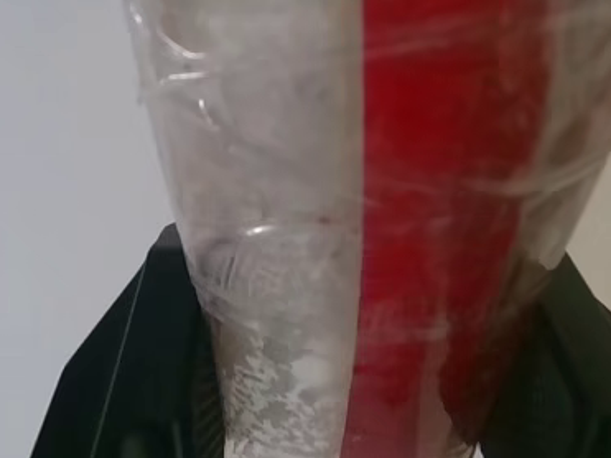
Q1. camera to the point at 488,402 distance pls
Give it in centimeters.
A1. 7.7 centimeters

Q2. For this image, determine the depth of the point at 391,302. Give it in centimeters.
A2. 6.3 centimeters

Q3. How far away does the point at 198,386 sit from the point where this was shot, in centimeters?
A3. 6.6 centimeters

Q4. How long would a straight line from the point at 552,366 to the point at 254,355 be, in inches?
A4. 1.2 inches

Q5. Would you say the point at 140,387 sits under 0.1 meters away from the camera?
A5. Yes

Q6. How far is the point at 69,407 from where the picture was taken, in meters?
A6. 0.064 meters

